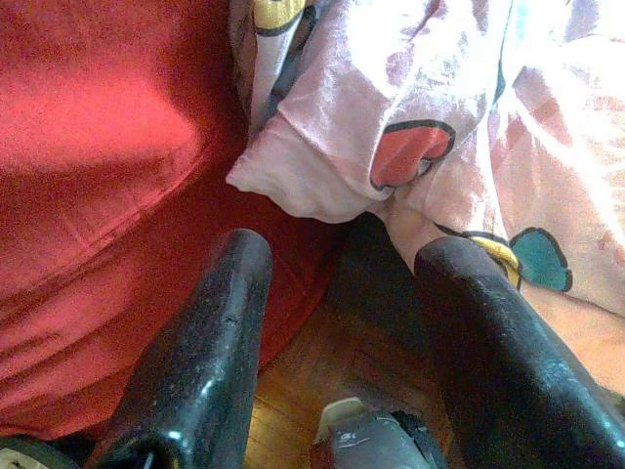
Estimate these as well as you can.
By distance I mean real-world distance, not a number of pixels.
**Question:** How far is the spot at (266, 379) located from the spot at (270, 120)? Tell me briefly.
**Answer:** 47.6 centimetres

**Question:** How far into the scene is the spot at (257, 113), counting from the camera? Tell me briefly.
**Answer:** Looks like 23.4 centimetres.

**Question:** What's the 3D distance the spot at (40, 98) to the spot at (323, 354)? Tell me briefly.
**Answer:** About 55.1 centimetres apart.

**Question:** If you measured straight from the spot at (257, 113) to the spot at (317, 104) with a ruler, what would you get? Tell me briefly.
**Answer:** ~4.6 centimetres

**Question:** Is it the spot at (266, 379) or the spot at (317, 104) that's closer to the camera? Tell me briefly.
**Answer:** The spot at (317, 104) is the nearer one.

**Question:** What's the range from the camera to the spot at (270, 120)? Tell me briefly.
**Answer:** 21.9 centimetres.

